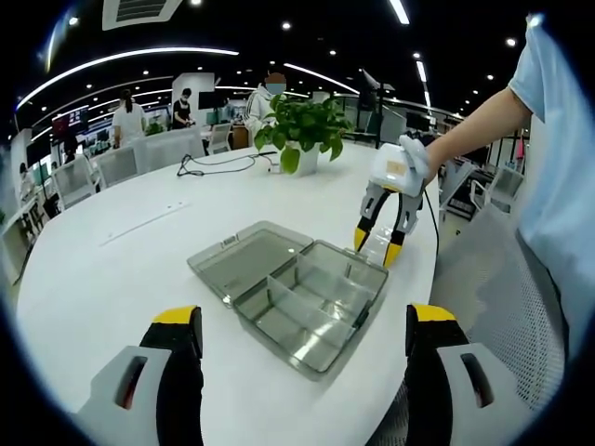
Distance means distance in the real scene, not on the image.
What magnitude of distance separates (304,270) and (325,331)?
0.319ft

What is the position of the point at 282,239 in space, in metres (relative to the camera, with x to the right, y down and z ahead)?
(-0.034, 0.029, 0.321)

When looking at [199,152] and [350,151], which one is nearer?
[199,152]

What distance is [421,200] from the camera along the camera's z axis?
25.4cm

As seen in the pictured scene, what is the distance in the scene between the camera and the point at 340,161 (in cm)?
100.8

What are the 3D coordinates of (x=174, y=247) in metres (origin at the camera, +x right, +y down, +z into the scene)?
(-0.242, 0.049, 0.311)

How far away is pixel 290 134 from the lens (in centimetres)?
61.4

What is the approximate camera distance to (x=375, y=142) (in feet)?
6.539

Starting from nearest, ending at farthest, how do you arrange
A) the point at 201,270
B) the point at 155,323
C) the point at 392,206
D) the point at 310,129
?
the point at 155,323 → the point at 201,270 → the point at 392,206 → the point at 310,129

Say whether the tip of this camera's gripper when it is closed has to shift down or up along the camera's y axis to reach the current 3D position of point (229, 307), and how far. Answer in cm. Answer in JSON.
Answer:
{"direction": "down", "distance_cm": 3.4}

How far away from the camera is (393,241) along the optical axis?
0.283 m

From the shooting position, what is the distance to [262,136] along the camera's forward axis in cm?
62.1

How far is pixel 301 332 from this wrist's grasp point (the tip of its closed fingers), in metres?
0.111

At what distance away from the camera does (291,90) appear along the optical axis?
4608 mm

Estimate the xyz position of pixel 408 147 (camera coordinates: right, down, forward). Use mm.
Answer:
(127, -89, 198)

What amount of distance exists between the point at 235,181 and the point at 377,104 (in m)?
2.016

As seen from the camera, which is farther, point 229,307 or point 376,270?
point 376,270

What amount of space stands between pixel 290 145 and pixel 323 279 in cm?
50.0

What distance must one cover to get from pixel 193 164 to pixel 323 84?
5184 mm

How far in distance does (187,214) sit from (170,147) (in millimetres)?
798

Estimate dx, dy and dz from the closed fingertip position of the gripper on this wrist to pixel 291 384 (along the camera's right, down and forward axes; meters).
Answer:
(-0.015, 0.103, 0.029)

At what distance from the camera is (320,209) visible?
18.85 inches

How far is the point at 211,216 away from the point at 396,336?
0.429 m

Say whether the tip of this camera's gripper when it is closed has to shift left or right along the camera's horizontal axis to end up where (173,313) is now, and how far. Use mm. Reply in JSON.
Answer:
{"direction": "left", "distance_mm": 72}

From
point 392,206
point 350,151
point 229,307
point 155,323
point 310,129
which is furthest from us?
point 350,151

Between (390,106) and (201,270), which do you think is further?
(390,106)

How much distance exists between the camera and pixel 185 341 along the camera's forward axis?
0.200 feet
